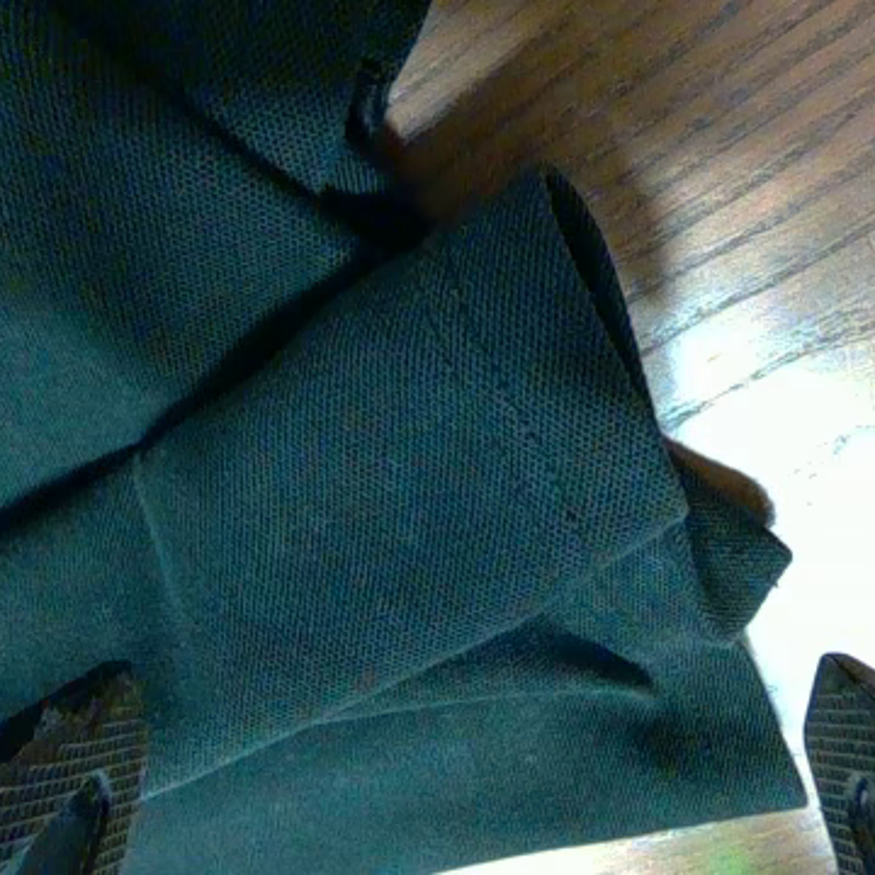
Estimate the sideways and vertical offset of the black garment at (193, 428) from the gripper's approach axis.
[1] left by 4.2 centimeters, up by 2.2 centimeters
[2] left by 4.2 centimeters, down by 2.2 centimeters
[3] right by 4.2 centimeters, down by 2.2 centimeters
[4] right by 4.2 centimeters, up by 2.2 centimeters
1
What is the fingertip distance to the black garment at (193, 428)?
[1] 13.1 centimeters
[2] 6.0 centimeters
2
